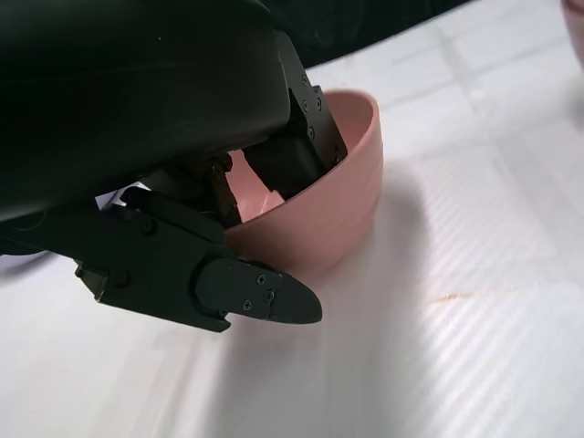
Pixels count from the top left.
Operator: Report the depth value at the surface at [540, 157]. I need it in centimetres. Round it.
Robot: 17 centimetres
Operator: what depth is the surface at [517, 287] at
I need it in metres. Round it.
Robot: 0.13 metres
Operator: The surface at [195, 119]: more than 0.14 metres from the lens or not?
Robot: no
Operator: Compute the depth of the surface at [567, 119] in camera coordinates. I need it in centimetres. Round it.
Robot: 18 centimetres
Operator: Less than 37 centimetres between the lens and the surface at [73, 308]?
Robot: yes
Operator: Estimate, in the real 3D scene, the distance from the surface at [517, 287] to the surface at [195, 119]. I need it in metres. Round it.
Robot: 0.12 metres
